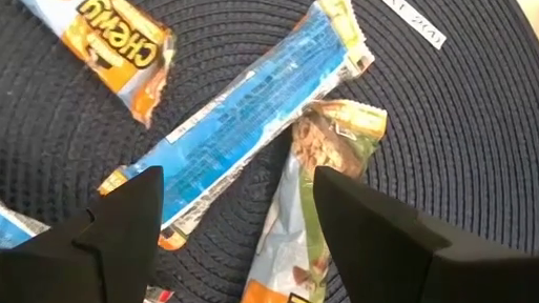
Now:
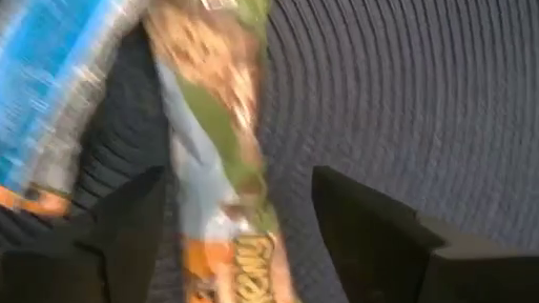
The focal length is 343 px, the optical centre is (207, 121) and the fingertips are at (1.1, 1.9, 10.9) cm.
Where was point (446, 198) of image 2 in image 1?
out of view
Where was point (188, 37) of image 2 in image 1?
[319, 147]
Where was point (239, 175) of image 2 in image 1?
[317, 253]
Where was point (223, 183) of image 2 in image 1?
[301, 252]
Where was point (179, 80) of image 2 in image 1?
[300, 169]
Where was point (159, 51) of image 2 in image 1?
[295, 148]
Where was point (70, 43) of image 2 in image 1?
[242, 139]
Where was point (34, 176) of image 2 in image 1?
[176, 221]
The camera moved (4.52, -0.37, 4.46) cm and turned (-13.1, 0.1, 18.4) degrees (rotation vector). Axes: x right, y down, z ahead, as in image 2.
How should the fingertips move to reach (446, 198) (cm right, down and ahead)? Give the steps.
Same point in image 1: out of view, so can't triangulate
Depth ≈ 14.2 cm
Right of the camera = (x − centre x) × depth / focal length = (446 − 207) × 14.2 / 343 = 9.9 cm
Down from the camera = (y − centre y) × depth / focal length = (198 − 121) × 14.2 / 343 = 3.2 cm
Offset = (right, down, depth) − fingertips = (9.9, 3.2, 14.2) − (1.1, 1.9, 10.9) = (8.8, 1.3, 3.3) cm
Would the fingertips close on that exact spot? no
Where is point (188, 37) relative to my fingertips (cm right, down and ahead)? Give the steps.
Same point in image 1: (319, 147)
Lens distortion: small
Without the rotation = (319, 147) rotated by (13.1, -0.1, -18.4) degrees = (311, 32)
Disparity in x = 311 − 188 = 123 px
Pixels from centre = 311 − 207 = 104 px
Depth = (focal length × move right − pixels from centre × move ahead) / disparity = (343 × 4.52 − 104 × 4.46) / 123 = (1550.36 − 463.84) / 123 = 1086.52 / 123 = 8.8 cm
Right of the camera = (x − centre x) × depth / focal length = (188 − 207) × 8.8 / 343 = -0.5 cm
Down from the camera = (y − centre y) × depth / focal length = (37 − 121) × 8.8 / 343 = -2.2 cm
Offset = (right, down, depth) − fingertips = (-0.5, -2.2, 8.8) − (1.1, 1.9, 10.9) = (-1.6, -4.1, -2.1) cm
Would the fingertips close on that exact spot? no
